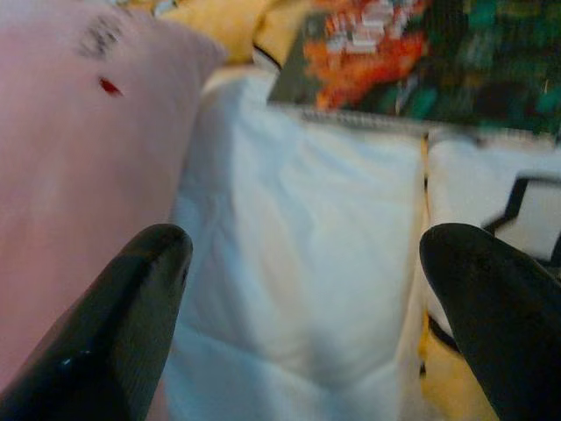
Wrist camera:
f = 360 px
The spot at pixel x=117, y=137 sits 170 mm from the camera.
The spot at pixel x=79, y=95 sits 165 mm from the camera.
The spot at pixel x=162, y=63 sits 226 mm from the camera.
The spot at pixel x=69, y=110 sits 157 mm from the camera.
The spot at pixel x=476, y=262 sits 78 mm from the camera.
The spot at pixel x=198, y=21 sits 368 mm from the camera.
